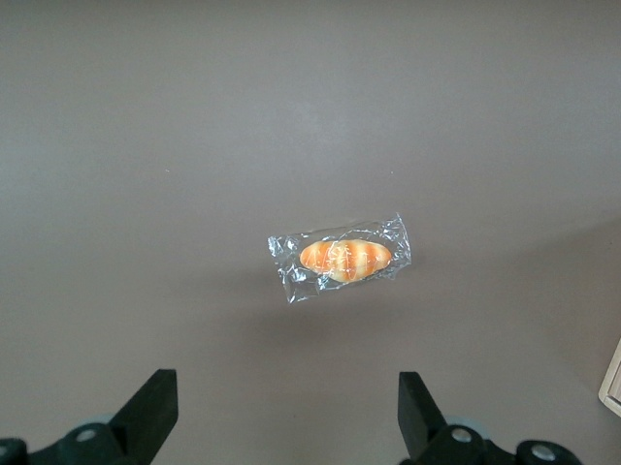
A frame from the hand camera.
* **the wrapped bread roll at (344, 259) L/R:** Right
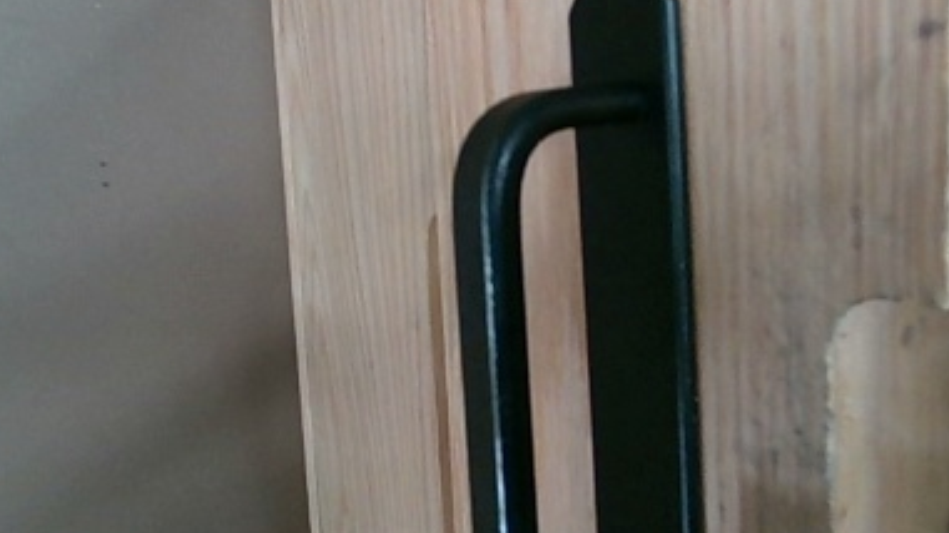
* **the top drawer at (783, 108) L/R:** Right
